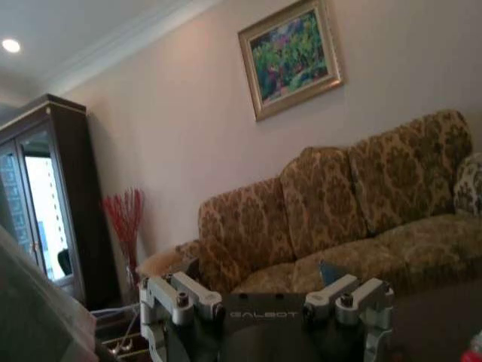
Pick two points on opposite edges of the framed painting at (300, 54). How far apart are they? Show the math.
True size ≈ 80.5 cm
Endpoints: (245, 69), (338, 45)
Apparent size = √((338 − 245)² + (69 − 45)²) = 96 px
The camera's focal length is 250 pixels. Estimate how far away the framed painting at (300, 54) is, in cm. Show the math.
Depth = focal length × true size ÷ apparent size = 250 × 80.5 ÷ 96 = 209.6 cm
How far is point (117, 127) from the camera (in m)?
2.580
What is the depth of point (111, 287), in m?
2.491
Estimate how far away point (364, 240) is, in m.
1.606
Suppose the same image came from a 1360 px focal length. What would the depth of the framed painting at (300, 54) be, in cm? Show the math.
Depth = focal length × true size ÷ apparent size = 1360 × 80.5 ÷ 96 = 1140.4 cm
